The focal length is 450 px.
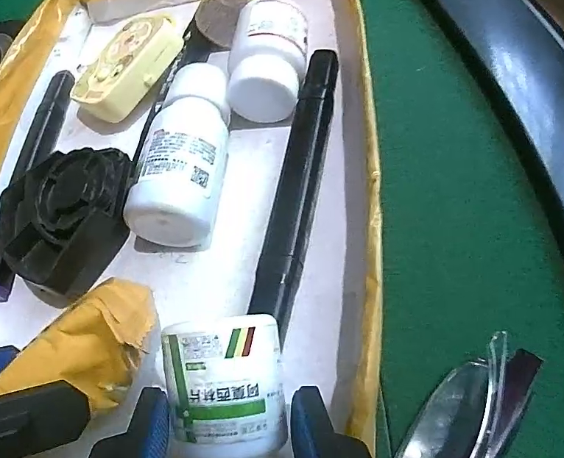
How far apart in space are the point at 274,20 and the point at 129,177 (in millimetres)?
94

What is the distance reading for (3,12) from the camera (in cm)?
37.1

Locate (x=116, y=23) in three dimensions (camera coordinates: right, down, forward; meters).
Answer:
(-0.106, -0.144, 0.275)

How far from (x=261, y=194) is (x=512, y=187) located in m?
0.104

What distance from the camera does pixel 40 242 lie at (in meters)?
0.170

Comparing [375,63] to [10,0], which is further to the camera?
[10,0]

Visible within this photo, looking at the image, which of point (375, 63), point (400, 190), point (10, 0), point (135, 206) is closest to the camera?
point (135, 206)

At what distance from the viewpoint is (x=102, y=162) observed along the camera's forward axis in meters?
0.174

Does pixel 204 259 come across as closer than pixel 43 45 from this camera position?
Yes

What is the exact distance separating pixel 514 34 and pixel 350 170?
132mm

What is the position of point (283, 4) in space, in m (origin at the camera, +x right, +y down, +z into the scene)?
(0.003, -0.106, 0.196)

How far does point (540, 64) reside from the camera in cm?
19.3

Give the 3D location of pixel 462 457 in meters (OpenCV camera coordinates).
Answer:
(0.053, 0.061, 0.109)

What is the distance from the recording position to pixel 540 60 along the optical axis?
195 mm

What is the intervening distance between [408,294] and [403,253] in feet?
0.053

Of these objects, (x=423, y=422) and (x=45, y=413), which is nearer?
(x=45, y=413)

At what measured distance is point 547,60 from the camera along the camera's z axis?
0.637ft

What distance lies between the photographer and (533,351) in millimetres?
138

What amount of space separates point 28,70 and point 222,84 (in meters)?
0.129

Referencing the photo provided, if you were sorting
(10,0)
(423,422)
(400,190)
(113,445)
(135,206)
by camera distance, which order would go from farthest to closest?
(10,0)
(400,190)
(135,206)
(423,422)
(113,445)

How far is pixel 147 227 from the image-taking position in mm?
166

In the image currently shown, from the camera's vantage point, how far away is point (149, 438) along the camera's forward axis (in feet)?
0.284

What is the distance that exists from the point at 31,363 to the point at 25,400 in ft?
0.052
